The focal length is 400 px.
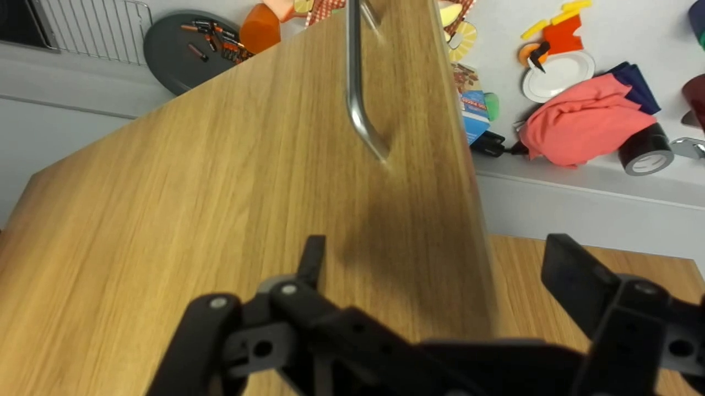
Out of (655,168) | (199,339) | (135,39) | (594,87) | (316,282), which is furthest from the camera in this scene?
(655,168)

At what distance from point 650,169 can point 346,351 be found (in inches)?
50.21

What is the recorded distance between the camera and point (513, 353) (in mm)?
93

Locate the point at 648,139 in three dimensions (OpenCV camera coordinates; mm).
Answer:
(749, -151, 1031)

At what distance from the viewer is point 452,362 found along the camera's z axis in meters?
0.09

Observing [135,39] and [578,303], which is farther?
[135,39]

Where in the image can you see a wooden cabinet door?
(220,193)

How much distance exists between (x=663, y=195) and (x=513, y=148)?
50.9 cm

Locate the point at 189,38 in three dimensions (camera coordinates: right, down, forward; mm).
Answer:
(-330, -321, 811)

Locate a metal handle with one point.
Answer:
(356, 71)

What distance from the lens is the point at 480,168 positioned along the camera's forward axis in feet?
3.64

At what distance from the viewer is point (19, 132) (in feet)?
2.56

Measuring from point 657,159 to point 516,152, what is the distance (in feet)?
1.11

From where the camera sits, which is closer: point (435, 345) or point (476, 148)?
point (435, 345)

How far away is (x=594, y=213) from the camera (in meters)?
1.13

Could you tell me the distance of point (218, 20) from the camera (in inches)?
31.03

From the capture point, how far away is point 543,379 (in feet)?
0.28

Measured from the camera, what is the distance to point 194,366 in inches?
3.41

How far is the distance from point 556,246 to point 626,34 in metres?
0.91
